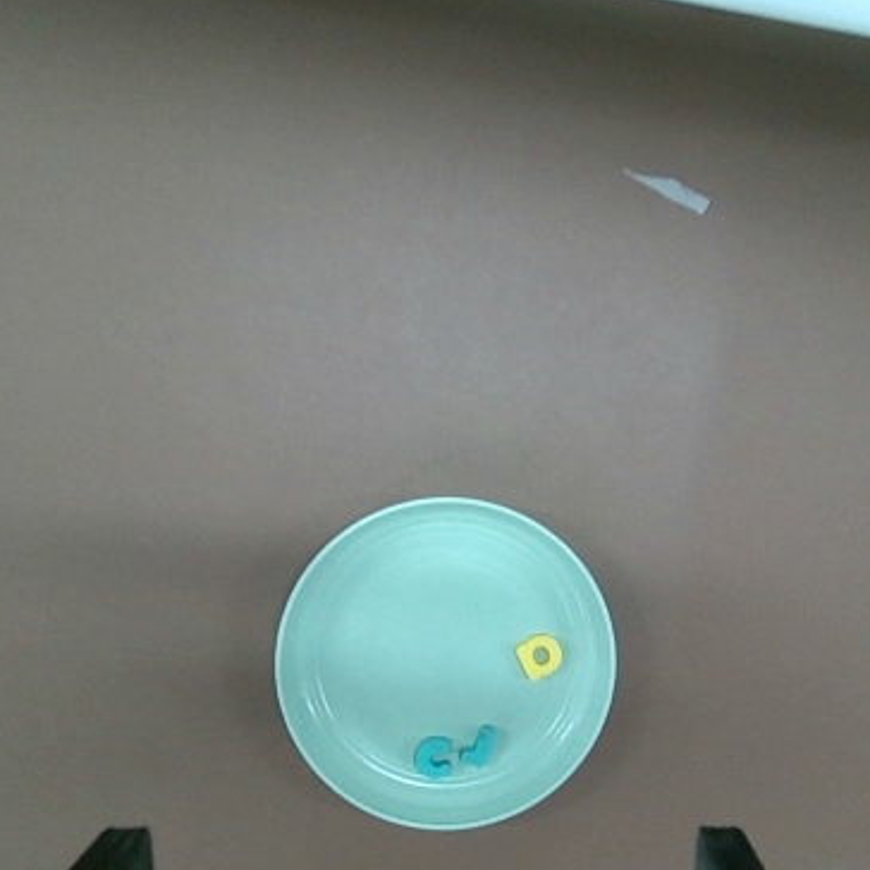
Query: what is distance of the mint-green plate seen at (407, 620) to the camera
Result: around 557 mm
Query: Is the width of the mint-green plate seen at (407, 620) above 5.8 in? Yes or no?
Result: yes
